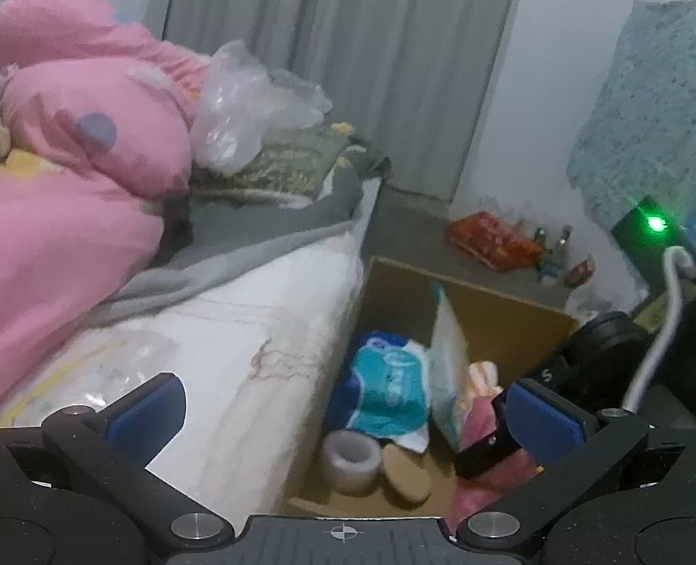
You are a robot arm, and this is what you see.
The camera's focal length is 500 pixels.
depth of the spot at pixel [606, 152]
1: 0.58 m
2: 0.90 m
3: 2.12 m
4: 1.38 m
-> 3
What's the distance to the tape roll at pixel [352, 461] from the camera position?
1: 0.24 m
2: 0.36 m
-> 2
camera to the spot at pixel [529, 107] longer than camera to the box at pixel [505, 304]?
1: No
2: Yes
-> 2
Now find how far the tape roll at pixel [352, 461] is from the box at pixel [505, 304].
1: 0.21 m
2: 0.39 m
-> 1
Find the depth of the spot at pixel [664, 114].
1: 1.65 m
2: 3.00 m
-> 1
Is distance camera to the spot at pixel [557, 267] smaller than 2.8 m?
1: No
2: Yes
-> 2
Distance, the spot at pixel [380, 107] to the spot at pixel [557, 267]?
1: 1.34 m
2: 2.44 m
3: 4.44 m
4: 0.74 m
-> 1
Looking at this photo, what's the depth of the spot at pixel [691, 465]?
1: 0.07 m
2: 0.20 m
3: 0.36 m
4: 0.12 m
-> 1
